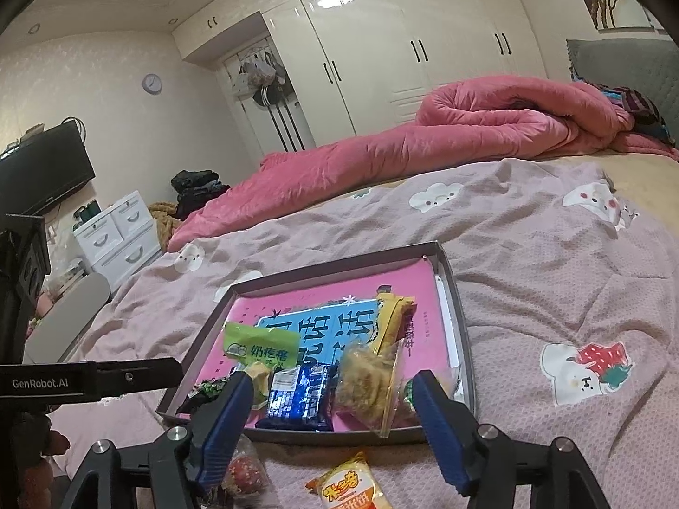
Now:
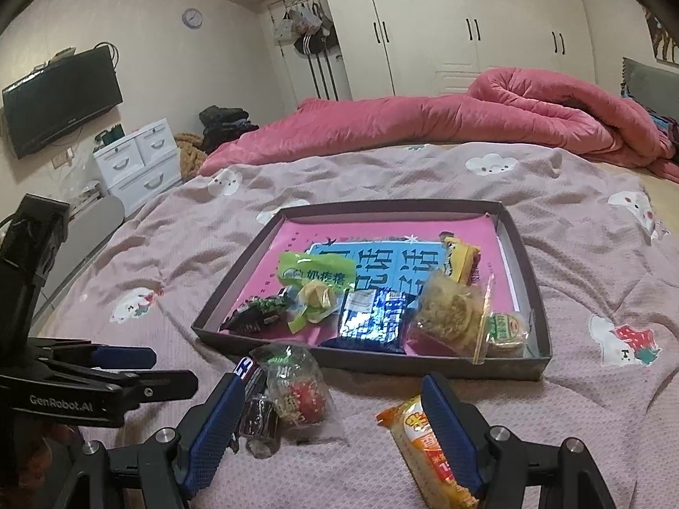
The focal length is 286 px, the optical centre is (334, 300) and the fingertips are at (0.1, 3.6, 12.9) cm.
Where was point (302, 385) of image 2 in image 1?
[236, 462]
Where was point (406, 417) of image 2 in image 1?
[323, 488]
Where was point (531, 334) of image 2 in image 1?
[461, 388]
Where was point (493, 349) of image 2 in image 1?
[398, 420]
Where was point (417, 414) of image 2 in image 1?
[333, 485]
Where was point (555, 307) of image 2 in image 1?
[497, 349]
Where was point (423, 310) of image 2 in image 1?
[340, 384]
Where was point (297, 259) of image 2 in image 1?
[246, 336]
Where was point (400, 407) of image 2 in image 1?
[321, 478]
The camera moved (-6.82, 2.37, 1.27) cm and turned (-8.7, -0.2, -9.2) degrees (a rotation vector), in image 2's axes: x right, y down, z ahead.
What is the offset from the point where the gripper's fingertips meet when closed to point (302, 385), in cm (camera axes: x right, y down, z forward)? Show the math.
In image 1: (236, 462)
Lens distortion: too large to triangulate
Estimated depth ≈ 18.0 cm
Right of the camera ≈ -2.1 cm
Down from the camera ≈ 5.5 cm
Offset = (right, down, depth) − fingertips = (-2.1, 5.5, 18.0) − (0.1, 3.6, 12.9) = (-2.2, 1.9, 5.1) cm
Would closing now pinch that exact spot? no
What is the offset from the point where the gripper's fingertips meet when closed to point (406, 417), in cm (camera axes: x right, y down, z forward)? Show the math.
In image 1: (323, 488)
Lens distortion: too large to triangulate
Estimated depth ≈ 16.2 cm
Right of the camera ≈ 4.5 cm
Down from the camera ≈ 7.2 cm
Offset = (right, down, depth) − fingertips = (4.5, 7.2, 16.2) − (0.1, 3.6, 12.9) = (4.4, 3.6, 3.3) cm
Would closing now pinch that exact spot? no
